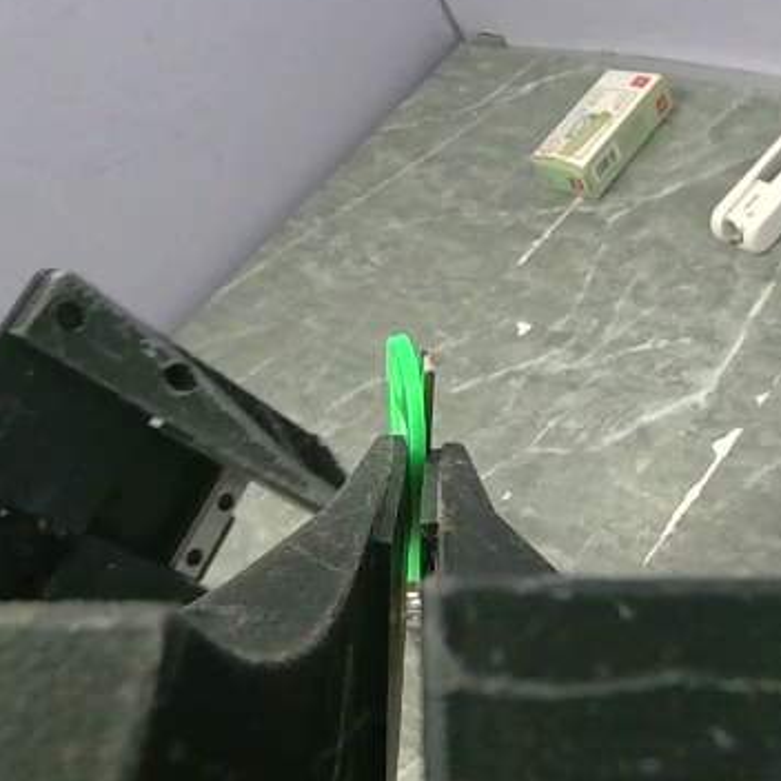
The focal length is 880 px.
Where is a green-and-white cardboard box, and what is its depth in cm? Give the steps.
Location: (602, 134)
Edges: (555, 187), (654, 74)
Size in the image = sqrt((654 - 555)^2 + (187 - 74)^2) = 150 px
True size: about 11.9 cm
Depth = focal length * true size / size in the image = 880 * 11.9 / 150 = 69.8 cm
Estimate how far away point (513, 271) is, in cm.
67.1
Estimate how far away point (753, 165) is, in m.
0.634
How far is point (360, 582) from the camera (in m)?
0.084
